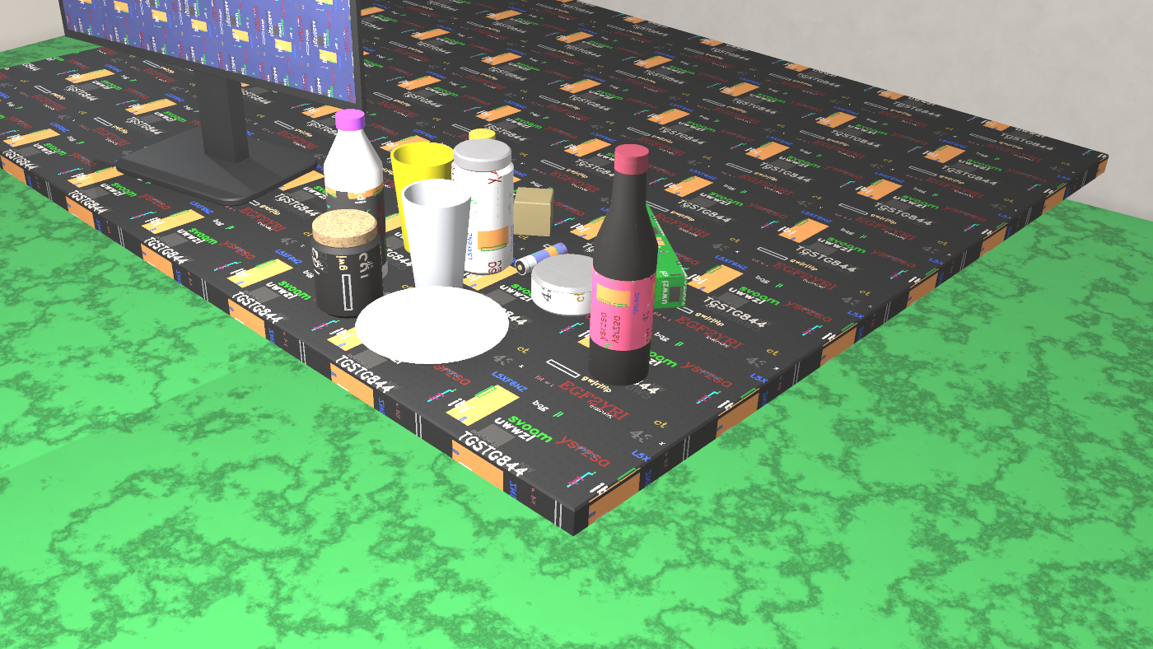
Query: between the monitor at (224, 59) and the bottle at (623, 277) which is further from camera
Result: The monitor
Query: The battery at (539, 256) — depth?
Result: 134 cm
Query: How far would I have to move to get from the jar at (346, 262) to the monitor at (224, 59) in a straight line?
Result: 42 cm
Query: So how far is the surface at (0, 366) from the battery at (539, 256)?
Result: 154 cm
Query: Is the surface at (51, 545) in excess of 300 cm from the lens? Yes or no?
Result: No
